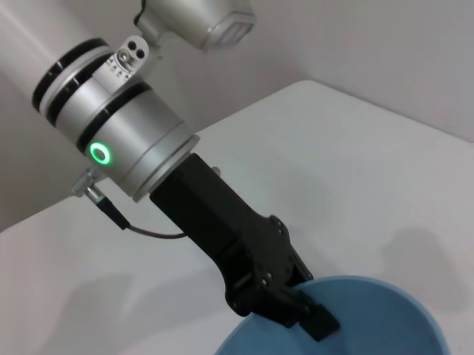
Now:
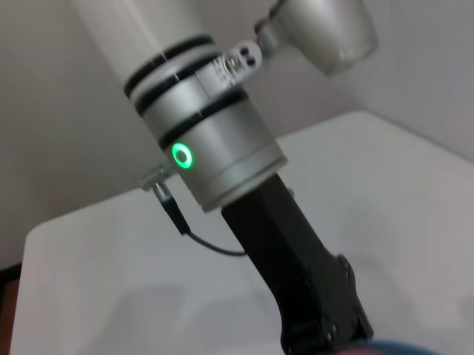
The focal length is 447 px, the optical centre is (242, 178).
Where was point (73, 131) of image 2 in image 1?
[27, 135]
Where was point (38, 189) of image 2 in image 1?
out of view
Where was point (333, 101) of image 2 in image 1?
[278, 75]
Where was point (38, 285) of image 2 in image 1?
[7, 288]
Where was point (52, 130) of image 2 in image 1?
[5, 137]
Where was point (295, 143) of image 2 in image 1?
[244, 119]
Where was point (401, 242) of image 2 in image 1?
[344, 199]
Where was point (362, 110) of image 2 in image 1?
[305, 80]
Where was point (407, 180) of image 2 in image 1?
[348, 141]
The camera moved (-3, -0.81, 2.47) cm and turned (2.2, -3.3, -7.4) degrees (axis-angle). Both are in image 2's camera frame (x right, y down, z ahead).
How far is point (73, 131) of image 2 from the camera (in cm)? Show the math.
In image 1: (27, 135)
Lens distortion: small
Without the rotation = (27, 135) rotated by (-2.2, 3.3, 7.4) degrees = (65, 128)
Parallax in x = 65 - 73 = -8 px, too small to triangulate
Estimated depth ≈ 119.7 cm
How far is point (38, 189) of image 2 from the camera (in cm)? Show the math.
In image 1: out of view, so can't triangulate
Estimated depth ≈ 129.1 cm
